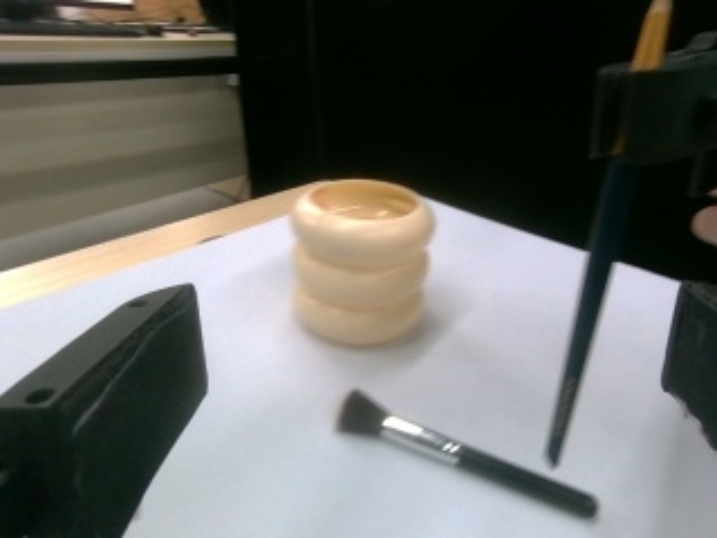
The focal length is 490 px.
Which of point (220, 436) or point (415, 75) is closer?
point (220, 436)

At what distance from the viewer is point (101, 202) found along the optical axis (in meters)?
1.539

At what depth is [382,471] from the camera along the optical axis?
26.3 cm

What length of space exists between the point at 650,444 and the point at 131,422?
1.045 feet

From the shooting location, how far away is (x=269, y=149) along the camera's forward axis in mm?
1434

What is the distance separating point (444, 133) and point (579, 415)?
0.942 m

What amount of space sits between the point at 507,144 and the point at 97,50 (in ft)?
2.973

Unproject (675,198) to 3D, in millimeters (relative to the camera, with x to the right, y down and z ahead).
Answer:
(553, -123, 812)

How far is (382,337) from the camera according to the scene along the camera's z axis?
0.352 metres

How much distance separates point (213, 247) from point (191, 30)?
1617 mm

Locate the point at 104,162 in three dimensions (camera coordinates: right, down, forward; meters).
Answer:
(-0.764, -0.321, 1.497)

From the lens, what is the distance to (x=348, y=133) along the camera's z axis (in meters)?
1.429

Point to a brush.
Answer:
(597, 270)

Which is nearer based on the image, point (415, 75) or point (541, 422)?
point (541, 422)

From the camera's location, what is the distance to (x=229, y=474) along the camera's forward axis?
0.848 ft

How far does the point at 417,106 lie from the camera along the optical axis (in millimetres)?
1188

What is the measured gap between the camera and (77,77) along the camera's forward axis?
101.8 centimetres
